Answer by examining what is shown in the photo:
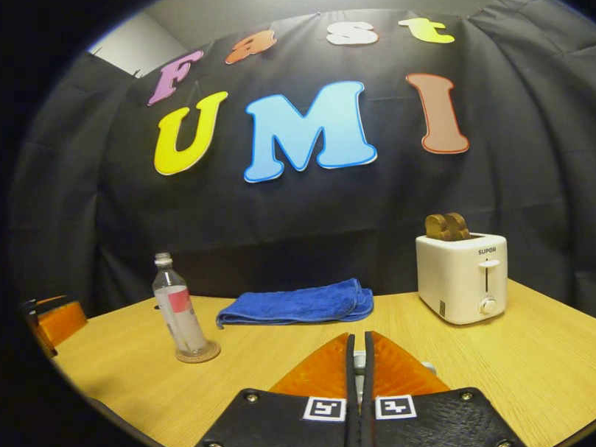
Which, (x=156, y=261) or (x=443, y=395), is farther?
(x=156, y=261)

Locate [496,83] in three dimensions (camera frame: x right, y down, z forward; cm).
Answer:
(57.4, -53.5, 41.4)

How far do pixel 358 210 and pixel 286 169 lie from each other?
0.224 m

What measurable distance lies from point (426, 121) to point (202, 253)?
2.565 feet

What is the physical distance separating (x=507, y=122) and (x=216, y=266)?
3.283 ft

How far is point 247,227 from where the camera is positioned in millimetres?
639

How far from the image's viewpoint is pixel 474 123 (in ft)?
1.560

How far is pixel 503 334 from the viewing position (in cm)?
21.6

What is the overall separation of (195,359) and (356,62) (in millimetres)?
940

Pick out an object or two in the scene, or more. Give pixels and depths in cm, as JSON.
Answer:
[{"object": "blue towel", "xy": [297, 303], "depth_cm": 50.4}, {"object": "toaster", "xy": [463, 276], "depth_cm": 29.0}]

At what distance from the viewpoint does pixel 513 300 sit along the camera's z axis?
30.8 centimetres

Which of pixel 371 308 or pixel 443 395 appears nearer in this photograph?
pixel 443 395

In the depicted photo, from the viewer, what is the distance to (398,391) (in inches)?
2.57

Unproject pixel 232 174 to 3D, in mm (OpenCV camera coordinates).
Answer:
(-193, -157, 647)

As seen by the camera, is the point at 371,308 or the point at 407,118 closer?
the point at 371,308

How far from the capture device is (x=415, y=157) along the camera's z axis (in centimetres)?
52.3

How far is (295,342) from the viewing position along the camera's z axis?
37.5 centimetres

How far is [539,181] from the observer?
1.178 feet
